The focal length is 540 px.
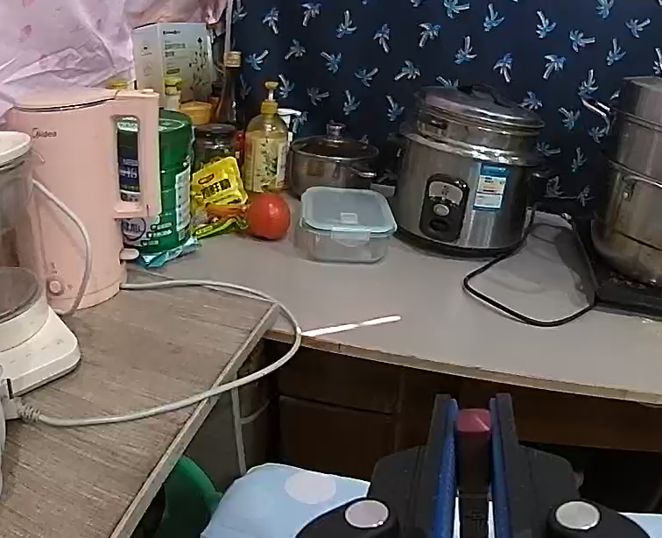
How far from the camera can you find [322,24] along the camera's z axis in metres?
1.083

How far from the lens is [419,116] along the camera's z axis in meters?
0.868

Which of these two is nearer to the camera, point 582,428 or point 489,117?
point 582,428

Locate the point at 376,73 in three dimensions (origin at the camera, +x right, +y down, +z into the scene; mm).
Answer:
(82, -417, 1100)

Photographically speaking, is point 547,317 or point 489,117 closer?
point 547,317

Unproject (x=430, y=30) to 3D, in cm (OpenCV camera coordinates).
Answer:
(18.3, -49.1, 101.9)

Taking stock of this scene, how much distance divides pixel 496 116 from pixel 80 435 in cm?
72.9

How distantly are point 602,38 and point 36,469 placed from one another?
44.83 inches

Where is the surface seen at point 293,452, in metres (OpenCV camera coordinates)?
(-0.076, 0.316, 0.907)

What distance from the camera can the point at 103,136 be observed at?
57.4 centimetres

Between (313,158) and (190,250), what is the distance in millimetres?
335

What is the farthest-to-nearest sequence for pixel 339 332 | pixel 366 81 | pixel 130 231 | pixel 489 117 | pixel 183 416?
pixel 366 81
pixel 489 117
pixel 130 231
pixel 339 332
pixel 183 416

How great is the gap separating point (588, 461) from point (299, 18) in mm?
1206

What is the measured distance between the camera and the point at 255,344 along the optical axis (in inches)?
23.98

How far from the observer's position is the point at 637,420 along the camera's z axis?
701 millimetres

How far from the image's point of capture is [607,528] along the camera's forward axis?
0.060 metres

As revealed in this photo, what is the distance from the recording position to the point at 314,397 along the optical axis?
84.1 cm

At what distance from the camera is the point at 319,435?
0.875 metres

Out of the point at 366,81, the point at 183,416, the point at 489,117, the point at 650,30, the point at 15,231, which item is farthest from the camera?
the point at 366,81

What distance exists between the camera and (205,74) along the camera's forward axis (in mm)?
1116

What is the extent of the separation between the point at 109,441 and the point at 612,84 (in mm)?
1061

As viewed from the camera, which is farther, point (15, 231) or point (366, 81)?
point (366, 81)

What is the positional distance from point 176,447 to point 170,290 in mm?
274
